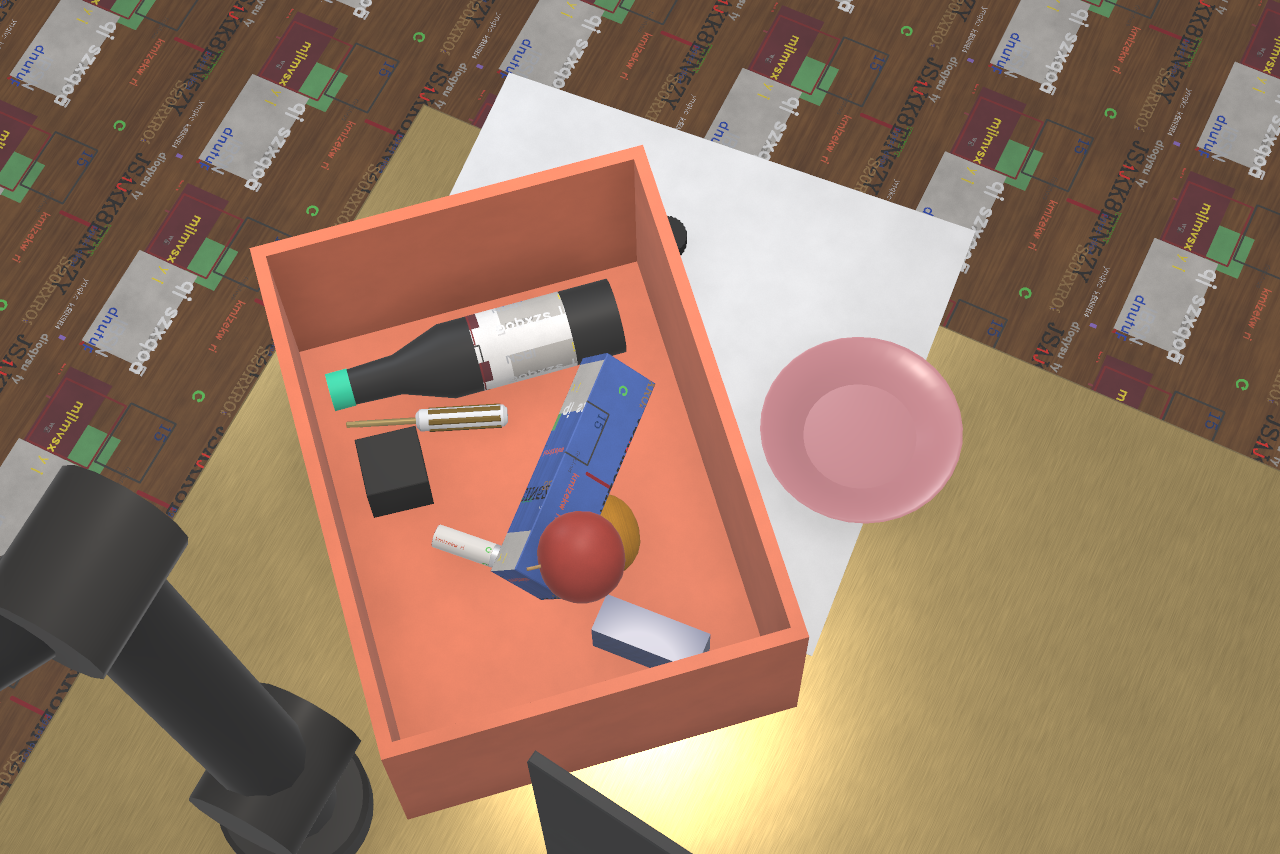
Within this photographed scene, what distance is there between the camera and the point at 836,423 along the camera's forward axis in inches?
71.92

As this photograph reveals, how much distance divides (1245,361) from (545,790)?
1.749 metres

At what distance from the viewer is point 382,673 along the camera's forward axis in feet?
5.698

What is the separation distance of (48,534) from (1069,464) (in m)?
0.844

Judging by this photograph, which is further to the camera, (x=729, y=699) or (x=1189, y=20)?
(x=1189, y=20)

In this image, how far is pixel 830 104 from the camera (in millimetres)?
3003

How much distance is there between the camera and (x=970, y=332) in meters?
2.874

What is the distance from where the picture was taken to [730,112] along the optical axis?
3.000 m

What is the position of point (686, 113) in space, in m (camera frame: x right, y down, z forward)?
(0.060, -0.403, 3.000)

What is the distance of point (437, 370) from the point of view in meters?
1.793

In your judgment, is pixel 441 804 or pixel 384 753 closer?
pixel 384 753

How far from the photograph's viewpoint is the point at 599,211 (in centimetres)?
179.0

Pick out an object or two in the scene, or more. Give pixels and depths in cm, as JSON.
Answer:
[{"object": "bottle", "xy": [491, 348], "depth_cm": 179.4}]

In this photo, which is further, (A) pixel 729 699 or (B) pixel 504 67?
(B) pixel 504 67

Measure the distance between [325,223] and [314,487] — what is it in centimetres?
135.6

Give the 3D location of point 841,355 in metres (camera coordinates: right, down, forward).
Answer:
(0.159, -0.056, 1.838)

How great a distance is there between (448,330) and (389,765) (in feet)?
1.243

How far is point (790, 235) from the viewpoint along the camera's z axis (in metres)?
1.896
